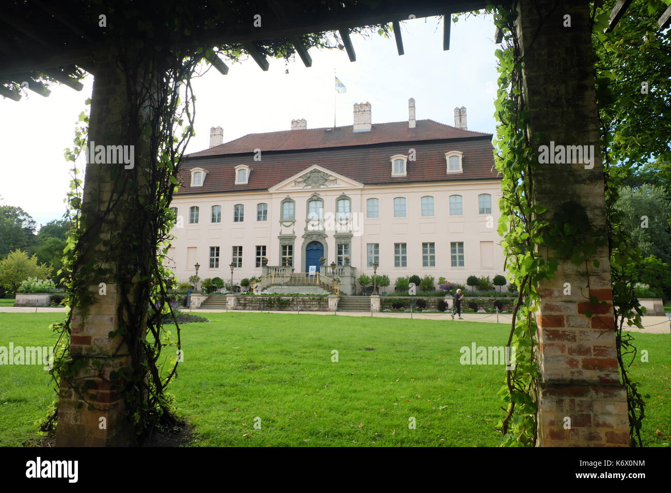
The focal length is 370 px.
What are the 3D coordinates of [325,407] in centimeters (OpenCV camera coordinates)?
(-11, 182, 421)

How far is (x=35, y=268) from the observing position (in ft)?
93.2

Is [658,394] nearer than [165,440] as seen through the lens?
No

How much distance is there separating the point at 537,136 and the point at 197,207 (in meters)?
31.0

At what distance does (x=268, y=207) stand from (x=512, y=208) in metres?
27.4

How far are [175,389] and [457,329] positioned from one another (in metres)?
9.38

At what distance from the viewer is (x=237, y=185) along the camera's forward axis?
3031 cm

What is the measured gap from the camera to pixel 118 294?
296 cm

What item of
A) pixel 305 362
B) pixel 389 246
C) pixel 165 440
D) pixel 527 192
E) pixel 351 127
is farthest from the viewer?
pixel 351 127

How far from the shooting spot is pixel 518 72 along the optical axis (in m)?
2.82

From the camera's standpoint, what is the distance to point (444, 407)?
4.30 meters

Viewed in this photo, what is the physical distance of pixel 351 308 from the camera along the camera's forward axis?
21750mm

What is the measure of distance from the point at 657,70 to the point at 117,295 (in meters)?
8.44

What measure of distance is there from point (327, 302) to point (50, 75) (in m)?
18.4

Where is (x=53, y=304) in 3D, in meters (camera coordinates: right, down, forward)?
(-15.68, 3.23, 20.77)

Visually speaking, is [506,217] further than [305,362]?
No

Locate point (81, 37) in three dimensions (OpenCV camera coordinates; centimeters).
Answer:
(-223, -184, 328)

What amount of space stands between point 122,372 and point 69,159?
6.35ft

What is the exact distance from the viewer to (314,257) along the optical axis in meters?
28.3

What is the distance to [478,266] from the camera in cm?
2544

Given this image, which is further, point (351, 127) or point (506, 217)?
point (351, 127)

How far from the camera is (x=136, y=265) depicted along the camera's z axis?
3080 mm

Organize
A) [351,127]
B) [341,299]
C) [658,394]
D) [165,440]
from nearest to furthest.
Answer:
[165,440] < [658,394] < [341,299] < [351,127]
